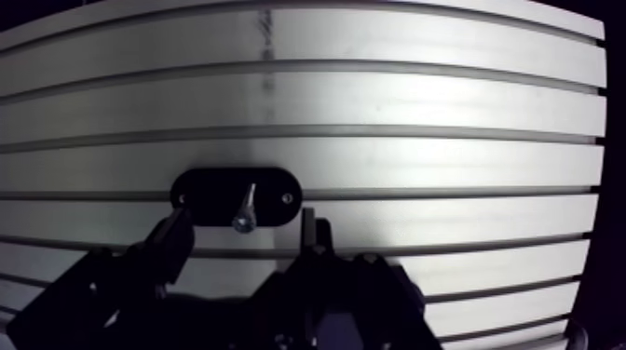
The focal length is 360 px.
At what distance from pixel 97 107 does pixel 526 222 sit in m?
0.397

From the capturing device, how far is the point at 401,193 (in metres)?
0.285

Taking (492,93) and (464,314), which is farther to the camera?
(464,314)

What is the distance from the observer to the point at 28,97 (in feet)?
0.859

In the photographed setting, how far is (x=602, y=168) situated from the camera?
28.2cm

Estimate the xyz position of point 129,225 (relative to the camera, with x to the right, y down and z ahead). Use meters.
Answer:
(-0.159, 0.036, 0.285)

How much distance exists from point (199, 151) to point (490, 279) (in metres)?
0.283

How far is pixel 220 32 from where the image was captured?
25.2 cm

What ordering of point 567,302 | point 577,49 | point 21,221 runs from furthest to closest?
point 567,302, point 21,221, point 577,49

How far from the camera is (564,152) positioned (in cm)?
27.1

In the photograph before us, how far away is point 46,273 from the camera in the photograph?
0.973ft

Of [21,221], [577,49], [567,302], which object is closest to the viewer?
[577,49]

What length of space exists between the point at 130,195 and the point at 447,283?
29.2 centimetres

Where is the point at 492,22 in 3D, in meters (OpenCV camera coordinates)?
(0.154, -0.137, 0.250)

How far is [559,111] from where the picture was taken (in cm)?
26.3

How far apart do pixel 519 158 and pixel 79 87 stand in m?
0.394

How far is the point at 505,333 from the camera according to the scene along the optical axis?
0.313 metres

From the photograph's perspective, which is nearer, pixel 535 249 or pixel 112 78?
pixel 112 78

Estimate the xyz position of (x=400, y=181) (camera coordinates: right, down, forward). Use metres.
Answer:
(0.072, -0.003, 0.277)

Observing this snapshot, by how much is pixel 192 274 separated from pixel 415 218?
0.196 m

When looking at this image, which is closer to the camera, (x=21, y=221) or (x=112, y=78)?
(x=112, y=78)

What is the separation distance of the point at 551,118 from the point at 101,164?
1.318 ft

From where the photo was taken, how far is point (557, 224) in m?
0.286
